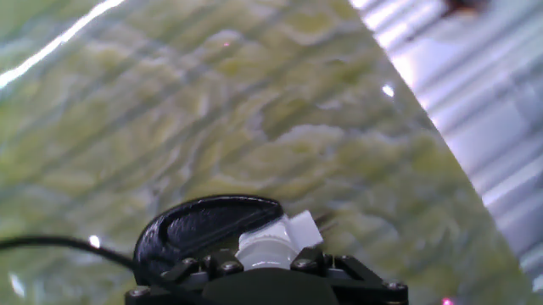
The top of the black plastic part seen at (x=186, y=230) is 0.025m above the table.
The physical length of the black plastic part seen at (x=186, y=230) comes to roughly 0.113m.
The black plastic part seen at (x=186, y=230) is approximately 0.039m in width.
